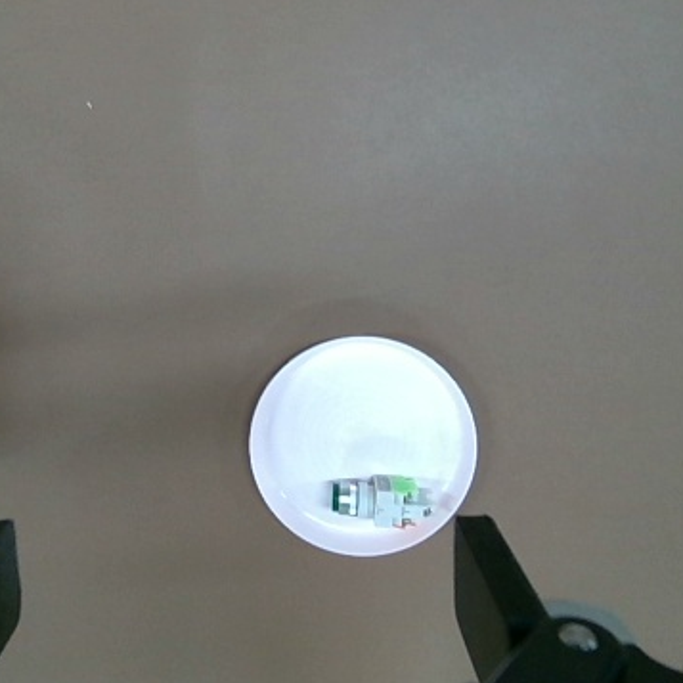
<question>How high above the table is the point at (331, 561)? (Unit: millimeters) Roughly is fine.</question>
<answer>Its height is 0 mm.</answer>
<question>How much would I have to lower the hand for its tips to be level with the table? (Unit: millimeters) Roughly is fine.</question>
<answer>The tips are 446 mm up.</answer>
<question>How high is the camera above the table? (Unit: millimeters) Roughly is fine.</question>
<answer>It's 602 mm up.</answer>
